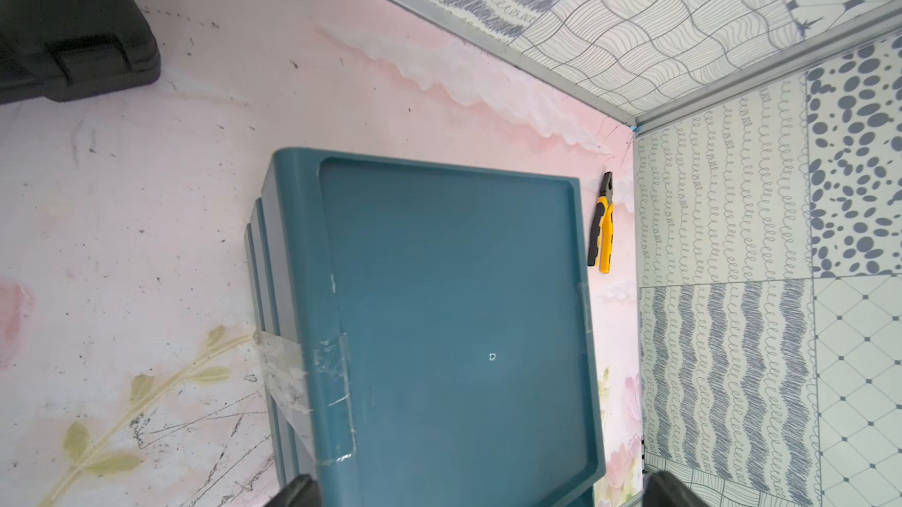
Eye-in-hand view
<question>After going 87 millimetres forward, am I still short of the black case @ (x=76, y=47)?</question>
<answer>Yes</answer>
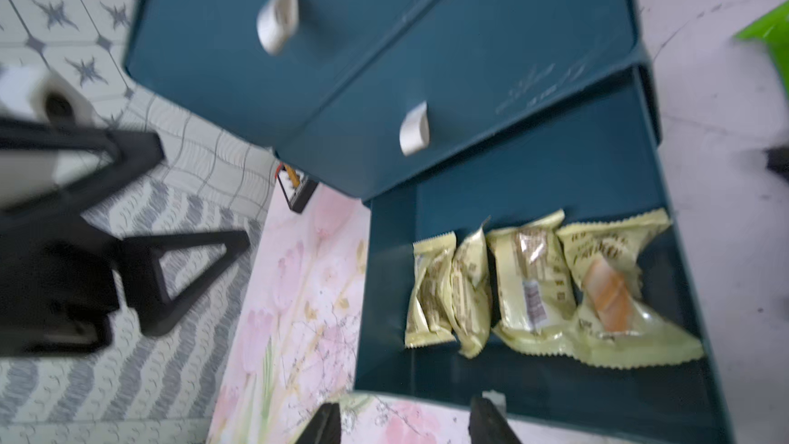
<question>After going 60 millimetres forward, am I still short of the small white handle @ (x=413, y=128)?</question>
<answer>Yes</answer>
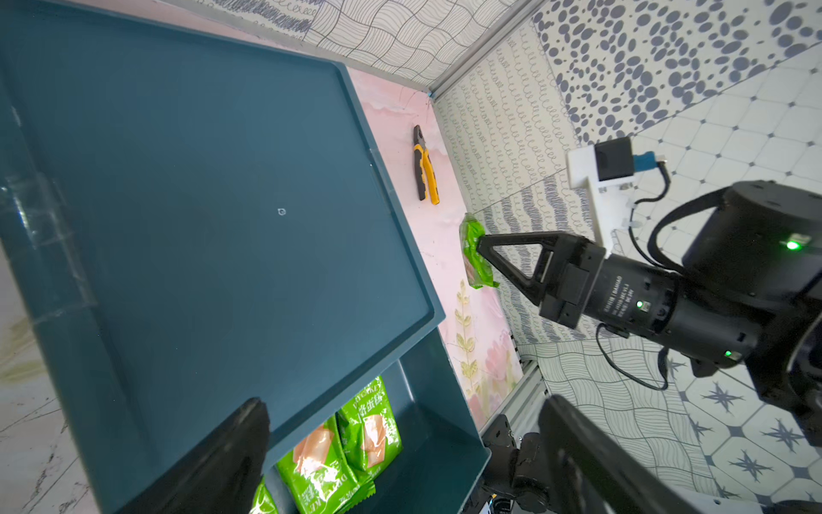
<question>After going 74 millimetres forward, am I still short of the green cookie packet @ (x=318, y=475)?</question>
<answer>No</answer>
